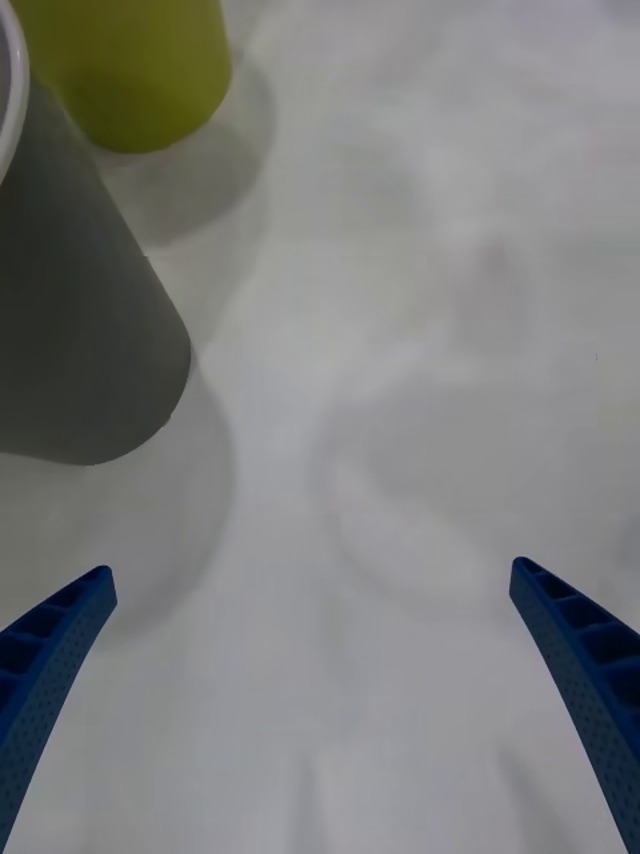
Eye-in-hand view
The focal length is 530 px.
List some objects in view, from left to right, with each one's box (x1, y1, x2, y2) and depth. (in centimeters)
gray cup: [0, 80, 191, 464], 27.1 cm
yellow-green cup: [13, 0, 231, 152], 39.0 cm

